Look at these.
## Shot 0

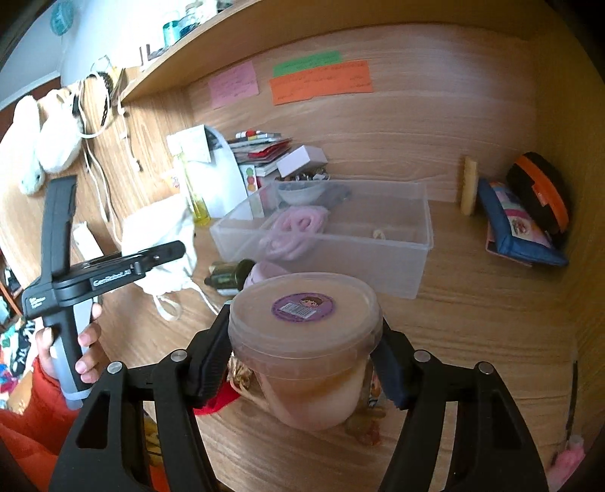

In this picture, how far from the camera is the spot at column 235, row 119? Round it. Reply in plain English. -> 0.48 meters or so.
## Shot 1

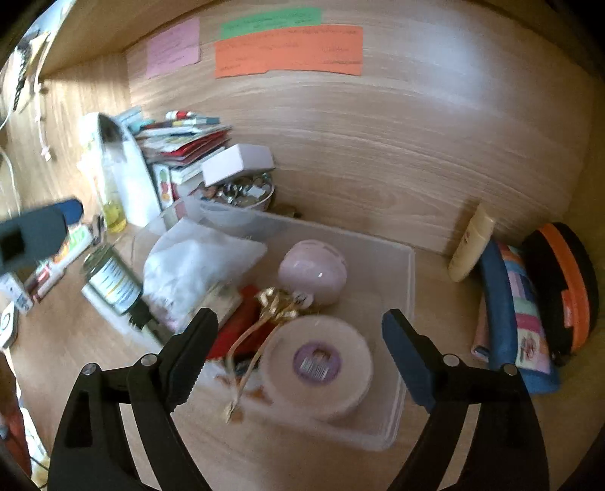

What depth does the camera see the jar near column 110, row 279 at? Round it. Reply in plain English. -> I'd say 0.13 meters.
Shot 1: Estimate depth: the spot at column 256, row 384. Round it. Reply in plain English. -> That's 0.12 meters.
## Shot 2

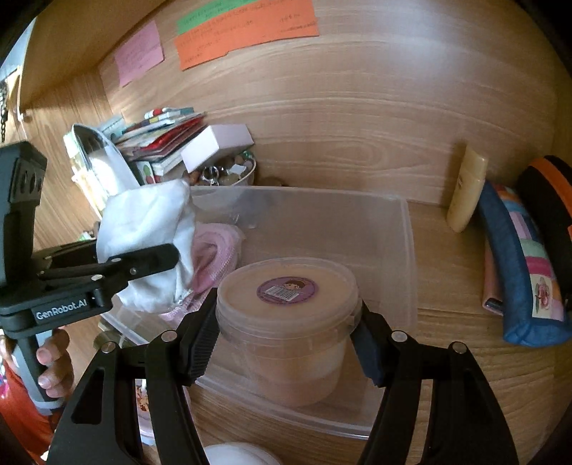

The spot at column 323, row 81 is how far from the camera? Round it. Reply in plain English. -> 0.20 meters from the camera.
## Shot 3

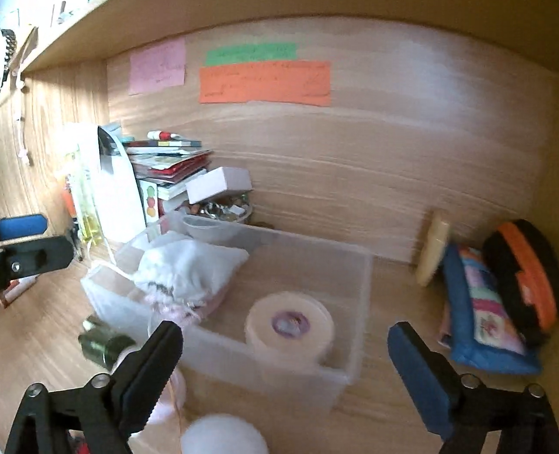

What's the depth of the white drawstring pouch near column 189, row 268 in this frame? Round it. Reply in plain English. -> Maybe 0.24 meters.
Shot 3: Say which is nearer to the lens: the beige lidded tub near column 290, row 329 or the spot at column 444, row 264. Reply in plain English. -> The beige lidded tub near column 290, row 329 is nearer the lens.
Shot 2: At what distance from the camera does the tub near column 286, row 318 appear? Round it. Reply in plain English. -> Somewhere near 0.09 meters.
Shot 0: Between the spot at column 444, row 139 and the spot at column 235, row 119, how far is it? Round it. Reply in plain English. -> About 0.46 meters apart.
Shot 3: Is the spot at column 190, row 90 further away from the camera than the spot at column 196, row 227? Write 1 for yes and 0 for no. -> 1
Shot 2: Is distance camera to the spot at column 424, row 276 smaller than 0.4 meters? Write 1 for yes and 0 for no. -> 1
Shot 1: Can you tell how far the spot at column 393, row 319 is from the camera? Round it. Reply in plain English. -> 0.10 meters.
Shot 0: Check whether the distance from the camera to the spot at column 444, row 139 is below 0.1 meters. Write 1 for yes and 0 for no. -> 0
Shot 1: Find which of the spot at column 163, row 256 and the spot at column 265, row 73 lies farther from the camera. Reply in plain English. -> The spot at column 265, row 73 sits farther back.
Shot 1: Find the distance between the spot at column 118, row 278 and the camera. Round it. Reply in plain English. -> Approximately 0.14 meters.
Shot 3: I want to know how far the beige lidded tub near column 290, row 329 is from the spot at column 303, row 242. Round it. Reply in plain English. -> Somewhere around 0.12 meters.
